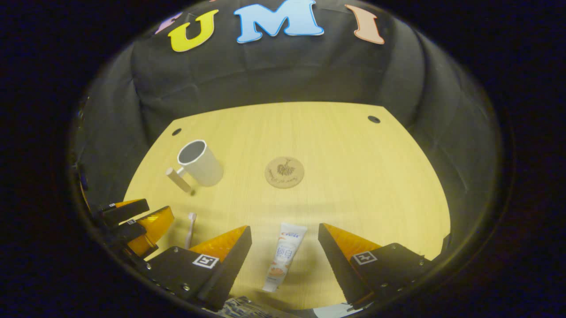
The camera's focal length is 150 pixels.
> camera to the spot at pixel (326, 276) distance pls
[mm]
Somewhere near 182 millimeters.
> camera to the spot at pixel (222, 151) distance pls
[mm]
Somewhere near 415 millimeters.
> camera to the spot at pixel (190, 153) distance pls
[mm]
Somewhere near 292 millimeters.
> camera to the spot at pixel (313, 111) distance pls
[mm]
Somewhere near 502 millimeters.
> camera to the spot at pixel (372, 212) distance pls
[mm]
Somewhere near 238 millimeters.
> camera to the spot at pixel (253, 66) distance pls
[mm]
Somewhere near 448 millimeters.
